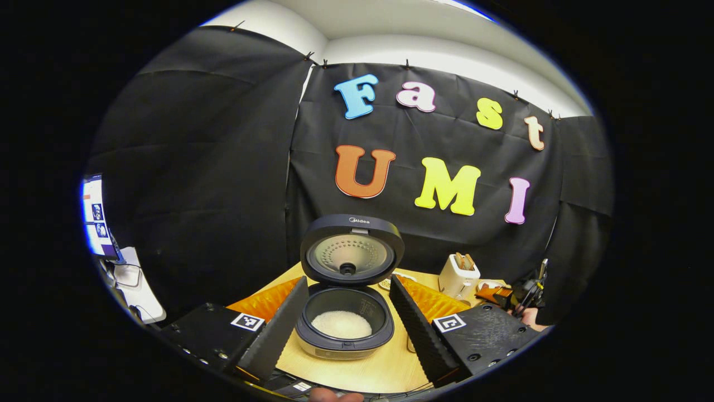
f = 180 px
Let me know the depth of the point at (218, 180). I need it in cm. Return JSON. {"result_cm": 60.4}
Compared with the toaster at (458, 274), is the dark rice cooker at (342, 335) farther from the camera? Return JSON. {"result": false}
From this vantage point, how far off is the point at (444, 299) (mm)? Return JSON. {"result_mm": 93}
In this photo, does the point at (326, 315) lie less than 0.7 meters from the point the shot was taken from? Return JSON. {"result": true}
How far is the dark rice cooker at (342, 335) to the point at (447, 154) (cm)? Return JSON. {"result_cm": 94.0}
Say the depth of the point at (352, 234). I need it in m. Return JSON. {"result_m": 0.318}
